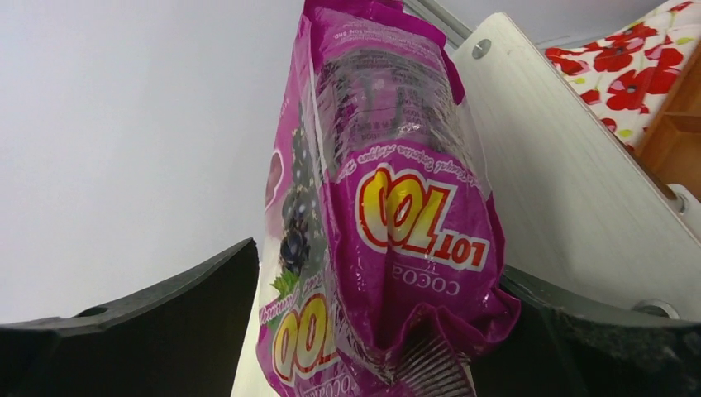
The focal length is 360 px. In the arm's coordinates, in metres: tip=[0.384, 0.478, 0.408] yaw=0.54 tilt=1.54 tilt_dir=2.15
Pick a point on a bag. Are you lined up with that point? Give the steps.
Bag: pixel (385, 308)
Spot straight below the gripper: (352, 246)
Offset right in the image ≈ 0.042 m
Offset up in the image ≈ -0.044 m
Image right, in the arm's axes = (cos(yaw), sin(yaw)) = (cos(0.54), sin(0.54)) = (0.858, 0.514)
Image up, in the arm's axes = (-sin(yaw), cos(yaw)) = (-0.514, 0.858)
Move = offset right × image right + offset up × image up = 0.042 × (0.858, 0.514) + (-0.044) × (-0.514, 0.858) = (0.059, -0.016) m
Target = tip + move = (0.384, 0.478) + (0.059, -0.016) = (0.443, 0.462) m
Distance to move = √(0.059² + (-0.016)²) = 0.061 m
Lined up (within 0.02 m)? 0.061 ≥ 0.02, so no
